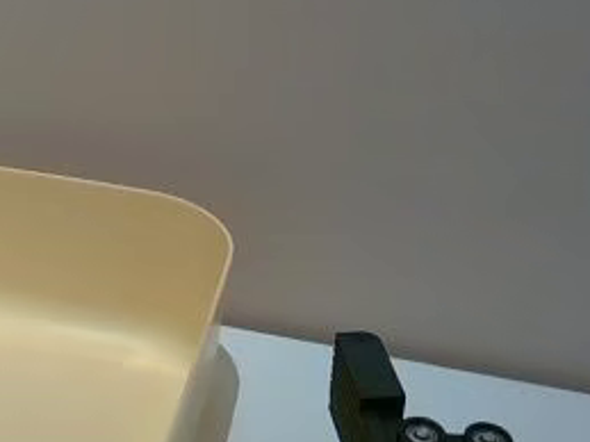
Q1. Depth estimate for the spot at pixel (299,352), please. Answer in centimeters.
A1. 45.1

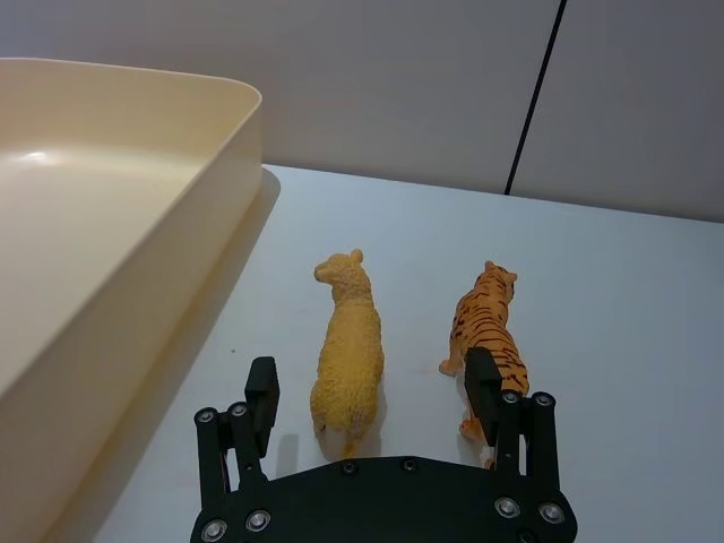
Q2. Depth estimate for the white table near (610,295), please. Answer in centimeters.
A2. 31.2

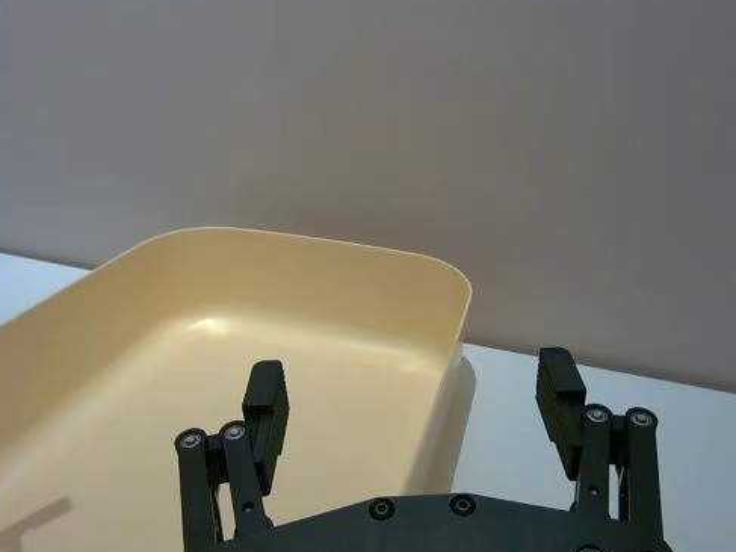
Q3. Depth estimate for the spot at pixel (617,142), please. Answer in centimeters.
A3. 37.2

